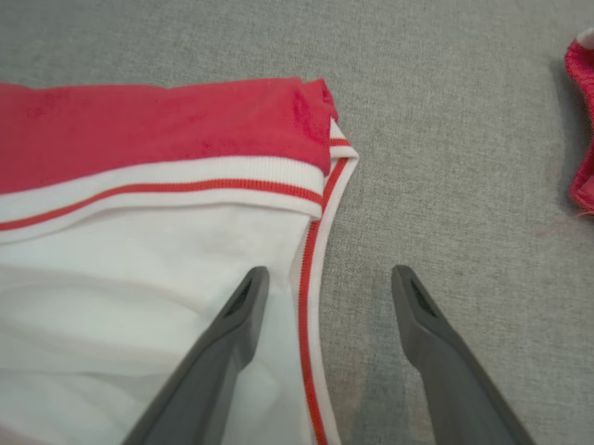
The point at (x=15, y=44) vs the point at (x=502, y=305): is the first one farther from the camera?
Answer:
Yes
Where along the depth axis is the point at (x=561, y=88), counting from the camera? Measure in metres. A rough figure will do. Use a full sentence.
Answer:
The camera sees the point at (x=561, y=88) at a depth of 0.14 metres.
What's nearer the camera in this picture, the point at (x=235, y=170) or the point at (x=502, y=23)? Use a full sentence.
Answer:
Of the two, the point at (x=235, y=170) and the point at (x=502, y=23), the one nearest the camera is the point at (x=235, y=170).
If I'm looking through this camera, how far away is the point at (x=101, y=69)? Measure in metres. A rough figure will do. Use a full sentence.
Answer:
The distance from the camera to the point at (x=101, y=69) is 0.14 metres.
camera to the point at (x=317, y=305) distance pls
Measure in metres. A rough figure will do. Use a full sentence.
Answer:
The distance from the camera to the point at (x=317, y=305) is 0.11 metres.
